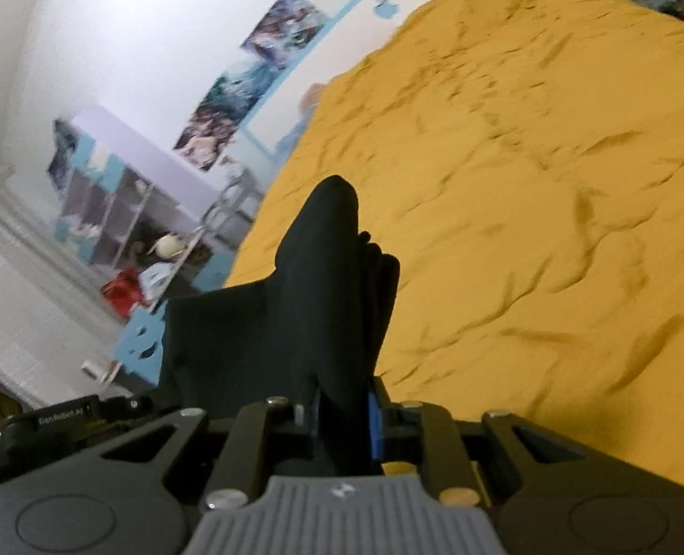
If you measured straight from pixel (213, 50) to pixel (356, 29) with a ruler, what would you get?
0.79 m

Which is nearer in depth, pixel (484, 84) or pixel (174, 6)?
pixel (484, 84)

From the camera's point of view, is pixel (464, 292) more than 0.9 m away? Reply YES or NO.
NO

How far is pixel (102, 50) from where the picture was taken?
1.82 m

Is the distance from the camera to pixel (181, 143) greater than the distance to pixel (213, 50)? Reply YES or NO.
YES

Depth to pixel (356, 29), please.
1.62 m

